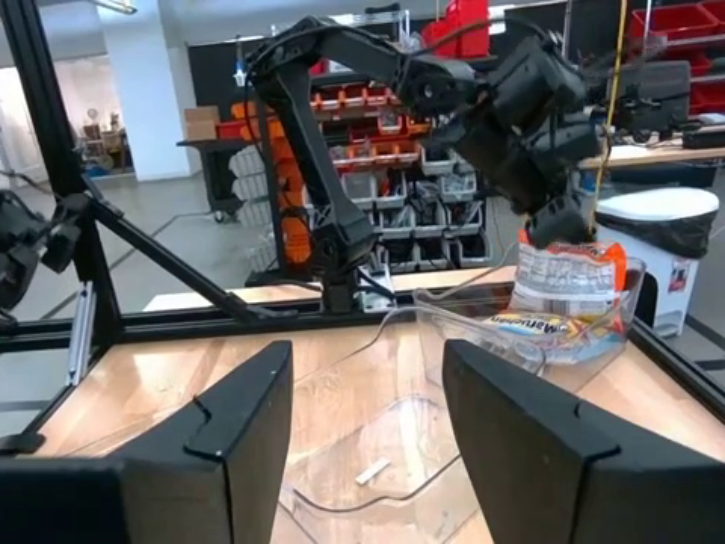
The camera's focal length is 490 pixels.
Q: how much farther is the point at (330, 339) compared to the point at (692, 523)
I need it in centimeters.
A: Just about 67.5 centimetres.
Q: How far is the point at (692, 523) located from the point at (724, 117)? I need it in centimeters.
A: roughly 339.9 centimetres
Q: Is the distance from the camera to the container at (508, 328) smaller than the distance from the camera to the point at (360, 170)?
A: yep
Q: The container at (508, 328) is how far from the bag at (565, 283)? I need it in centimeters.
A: About 9.7 centimetres, straight-line.
